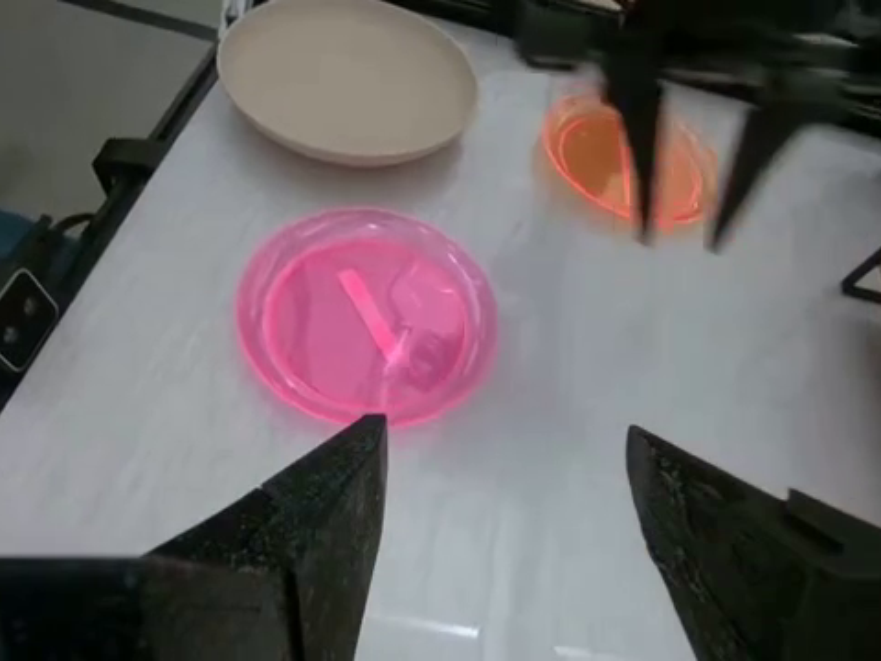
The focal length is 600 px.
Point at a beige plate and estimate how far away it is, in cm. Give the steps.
Position in the image: (347, 74)
Edges: (221, 83), (476, 83)
Apparent size = 476 - 221 = 255 px
True size: about 19.7 cm
Distance = focal length * true size / apparent size = 600 * 19.7 / 255 = 46.4 cm
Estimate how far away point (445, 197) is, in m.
0.432
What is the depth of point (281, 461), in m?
0.310
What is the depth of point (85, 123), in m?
1.485
